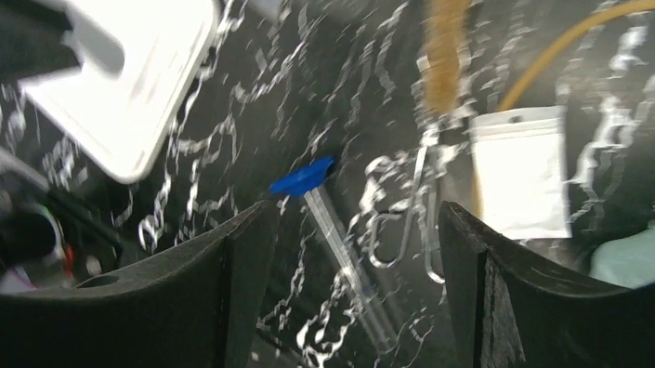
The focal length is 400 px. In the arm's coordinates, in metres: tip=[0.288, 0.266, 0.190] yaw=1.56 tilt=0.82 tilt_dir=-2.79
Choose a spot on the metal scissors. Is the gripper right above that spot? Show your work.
Metal scissors: at (416, 188)
Spot straight below the gripper: (443, 159)
Gap right in the image ≈ -0.021 m
Gap up in the image ≈ -0.023 m
Image right, in the arm's axes = (cos(yaw), sin(yaw)) = (cos(1.56), sin(1.56)) = (0.011, 1.000)
Image up, in the arm's axes = (-sin(yaw), cos(yaw)) = (-1.000, 0.011)
Move = gap right × image right + gap up × image up = -0.021 × (0.011, 1.000) + (-0.023) × (-1.000, 0.011) = (0.023, -0.021) m
New position = tip + move = (0.288, 0.266) + (0.023, -0.021) = (0.311, 0.245) m
Length of the move = √(0.023² + (-0.021)²) = 0.031 m
Lined up (within 0.02 m)? 0.031 ≥ 0.02, so no
